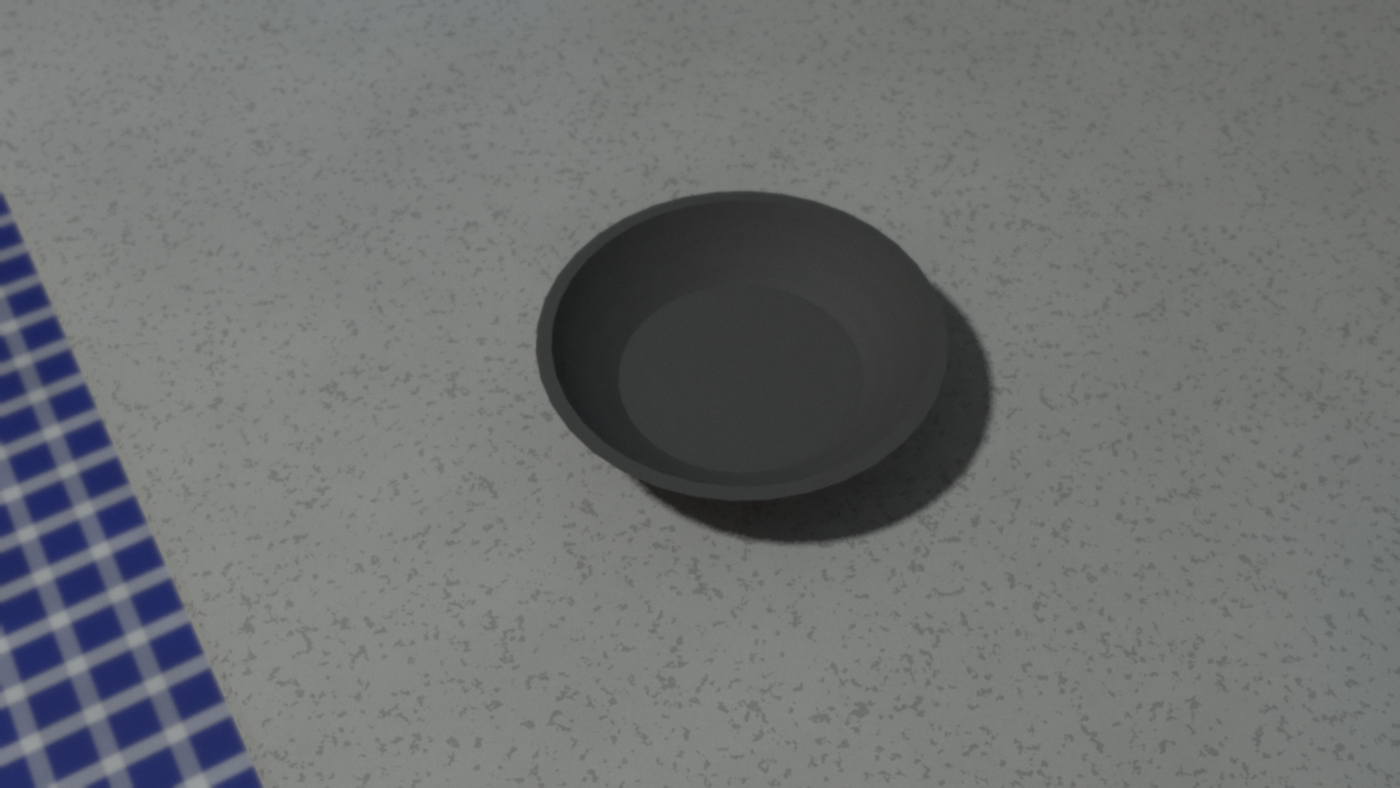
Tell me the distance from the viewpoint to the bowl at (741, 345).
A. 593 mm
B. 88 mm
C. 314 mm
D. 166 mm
C
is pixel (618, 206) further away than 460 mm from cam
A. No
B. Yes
A
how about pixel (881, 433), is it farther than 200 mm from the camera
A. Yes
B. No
A
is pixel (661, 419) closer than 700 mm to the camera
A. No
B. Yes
B
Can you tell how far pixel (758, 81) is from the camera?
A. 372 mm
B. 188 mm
A
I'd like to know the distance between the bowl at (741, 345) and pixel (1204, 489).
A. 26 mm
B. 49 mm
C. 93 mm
C
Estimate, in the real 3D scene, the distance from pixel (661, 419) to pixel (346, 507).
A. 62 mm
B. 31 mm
A
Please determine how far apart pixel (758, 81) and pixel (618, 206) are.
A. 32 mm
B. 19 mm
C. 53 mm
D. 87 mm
C
